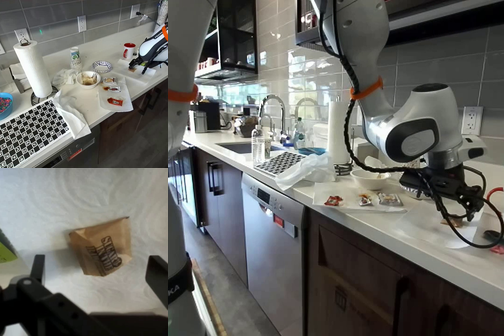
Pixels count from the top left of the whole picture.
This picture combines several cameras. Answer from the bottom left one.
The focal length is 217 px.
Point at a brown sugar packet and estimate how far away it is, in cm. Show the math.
Location: (103, 247)
Edge pixels: (76, 256), (130, 242)
Size in the image = √((130 - 76)² + (256 - 242)²) = 56 px
Physical size ≈ 4.4 cm
Distance = focal length · physical size / size in the image = 217 · 4.4 / 56 = 17.1 cm
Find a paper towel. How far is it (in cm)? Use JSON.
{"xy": [94, 181], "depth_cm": 13.7}
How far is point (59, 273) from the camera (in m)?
0.201
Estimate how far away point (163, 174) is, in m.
0.135
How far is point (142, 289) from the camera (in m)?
0.231
